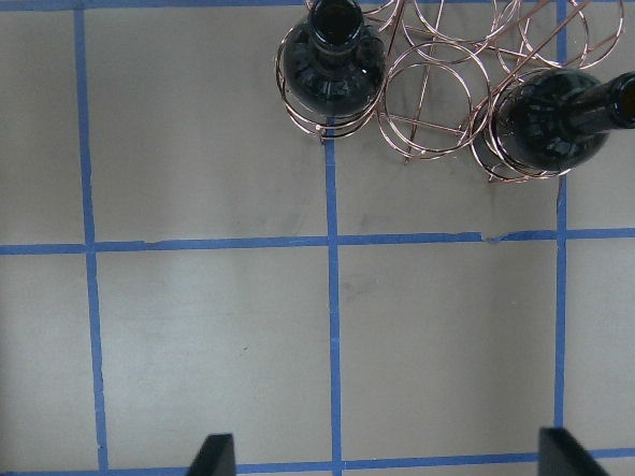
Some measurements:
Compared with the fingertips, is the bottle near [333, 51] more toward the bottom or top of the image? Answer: top
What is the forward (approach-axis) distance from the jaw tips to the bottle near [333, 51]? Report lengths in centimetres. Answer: approximately 11 centimetres
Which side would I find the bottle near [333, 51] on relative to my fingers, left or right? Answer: left
